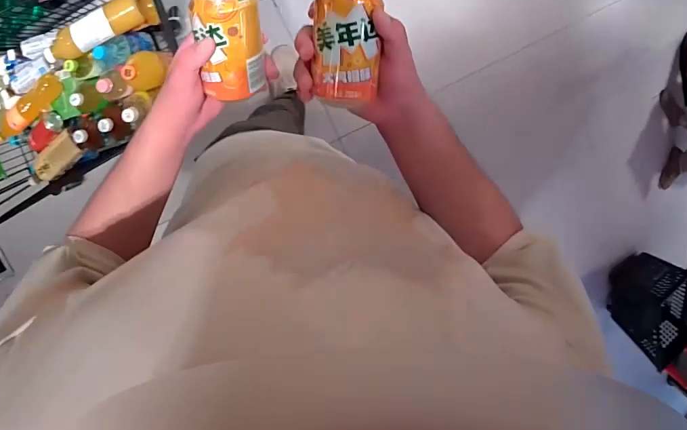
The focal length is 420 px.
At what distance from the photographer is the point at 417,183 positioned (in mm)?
439

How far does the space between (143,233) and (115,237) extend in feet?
0.121

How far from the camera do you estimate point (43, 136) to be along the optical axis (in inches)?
33.19

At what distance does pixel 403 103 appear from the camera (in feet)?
1.326

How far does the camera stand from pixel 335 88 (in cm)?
36.7

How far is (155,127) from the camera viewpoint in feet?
1.205

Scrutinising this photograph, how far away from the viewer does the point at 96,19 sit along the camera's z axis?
0.694 meters

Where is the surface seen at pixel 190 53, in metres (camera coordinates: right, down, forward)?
(-0.131, -0.141, 0.325)

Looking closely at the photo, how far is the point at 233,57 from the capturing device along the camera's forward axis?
344mm

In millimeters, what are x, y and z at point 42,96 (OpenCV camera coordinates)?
(-743, -281, 804)

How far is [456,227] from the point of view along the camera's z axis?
0.433 metres

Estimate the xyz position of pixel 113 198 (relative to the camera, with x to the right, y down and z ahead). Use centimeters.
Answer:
(-23.8, -1.2, 38.5)

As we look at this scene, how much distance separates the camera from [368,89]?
1.233 ft

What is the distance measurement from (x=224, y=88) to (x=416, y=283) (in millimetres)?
243
